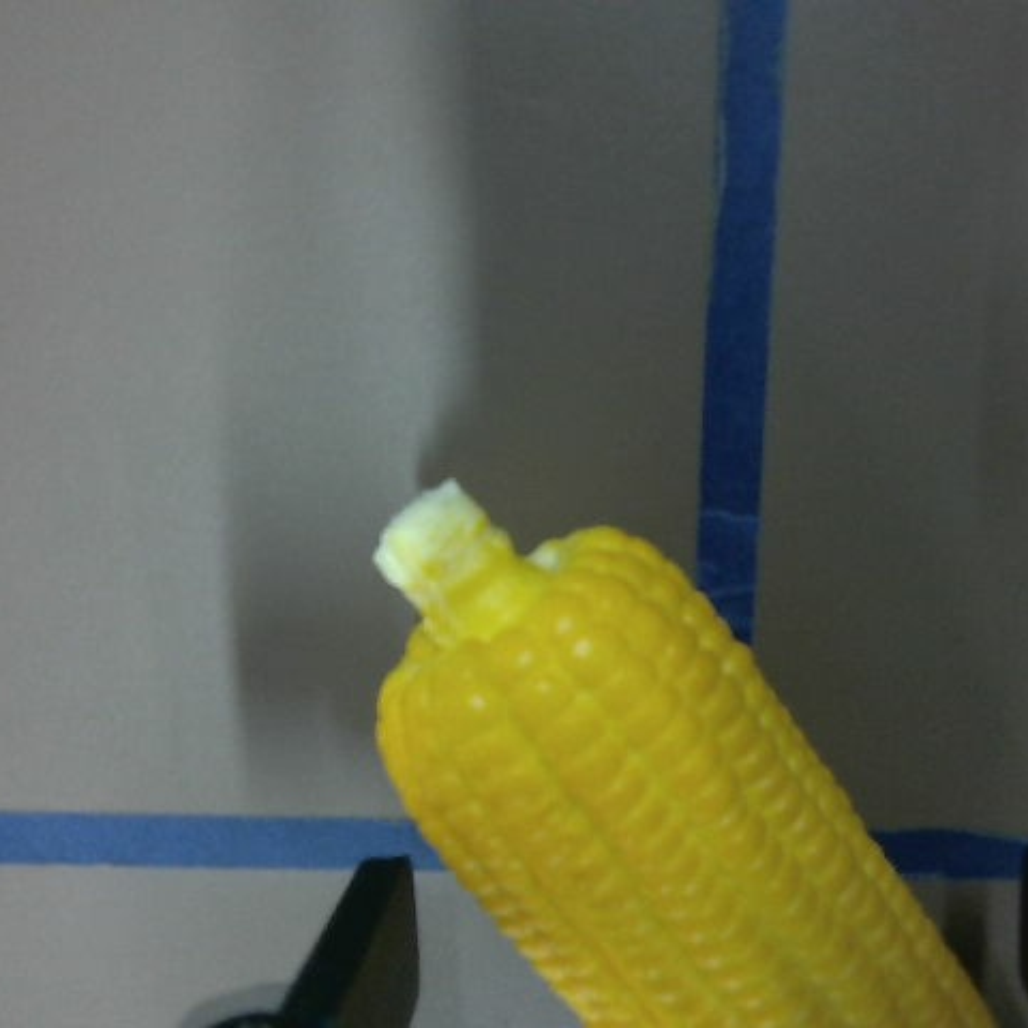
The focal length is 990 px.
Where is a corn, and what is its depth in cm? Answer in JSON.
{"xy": [592, 750], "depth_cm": 11.9}
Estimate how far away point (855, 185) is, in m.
0.15
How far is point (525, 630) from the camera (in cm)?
12.1
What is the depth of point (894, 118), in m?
0.15
